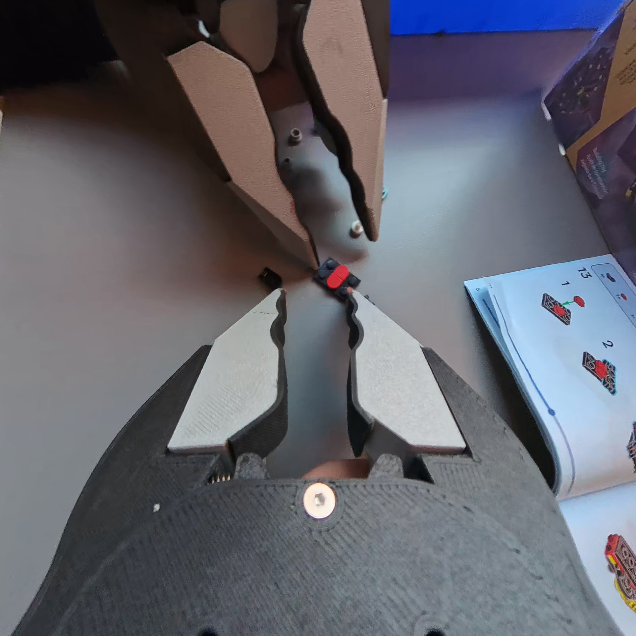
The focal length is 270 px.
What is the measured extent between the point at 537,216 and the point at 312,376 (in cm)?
18.1

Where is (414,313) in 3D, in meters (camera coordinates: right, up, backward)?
(0.058, 0.002, -0.159)

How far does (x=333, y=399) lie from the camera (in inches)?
5.76

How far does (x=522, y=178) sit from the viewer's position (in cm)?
18.1

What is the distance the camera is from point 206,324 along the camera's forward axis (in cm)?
15.1

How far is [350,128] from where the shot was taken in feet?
0.374

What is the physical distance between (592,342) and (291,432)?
0.170m

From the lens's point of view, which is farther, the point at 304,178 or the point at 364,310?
the point at 304,178

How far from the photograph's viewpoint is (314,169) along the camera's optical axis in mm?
175

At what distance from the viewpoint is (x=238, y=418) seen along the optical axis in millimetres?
69

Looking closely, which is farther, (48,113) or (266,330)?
(48,113)

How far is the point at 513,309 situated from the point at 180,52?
192 millimetres

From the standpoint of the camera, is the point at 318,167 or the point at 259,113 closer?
the point at 259,113

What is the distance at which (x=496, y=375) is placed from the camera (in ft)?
0.504

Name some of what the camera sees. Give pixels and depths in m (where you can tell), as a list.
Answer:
- small light stud [356,227]
- purple set box [602,120]: 0.162 m
- open instruction booklet [567,344]: 0.144 m

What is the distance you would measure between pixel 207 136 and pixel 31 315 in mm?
140

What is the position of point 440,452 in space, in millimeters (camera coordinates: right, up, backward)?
(29, -32, -63)

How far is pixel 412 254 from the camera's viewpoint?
0.166 meters
